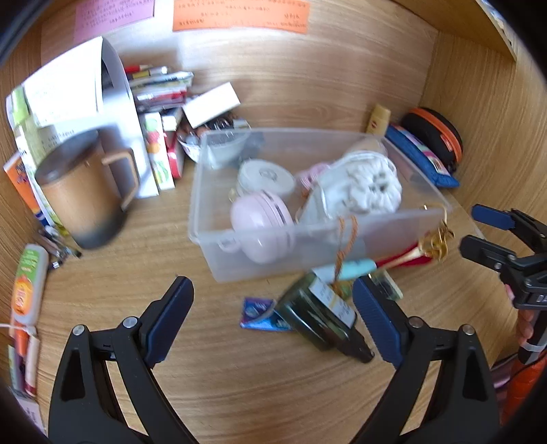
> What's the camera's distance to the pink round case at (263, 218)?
The camera is 6.1 inches from the pink round case at (263, 218).
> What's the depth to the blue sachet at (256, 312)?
The blue sachet at (256, 312) sits about 6.3 inches away.
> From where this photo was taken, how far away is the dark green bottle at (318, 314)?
Its depth is about 5.0 inches.
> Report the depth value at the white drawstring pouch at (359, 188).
Depth: 5.8 inches.
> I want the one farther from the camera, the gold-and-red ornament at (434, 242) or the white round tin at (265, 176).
The farther one is the white round tin.
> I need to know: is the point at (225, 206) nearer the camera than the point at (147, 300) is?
no
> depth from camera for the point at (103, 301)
Around 5.7 inches.
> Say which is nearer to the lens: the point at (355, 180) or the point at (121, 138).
Pretty sure it's the point at (355, 180).
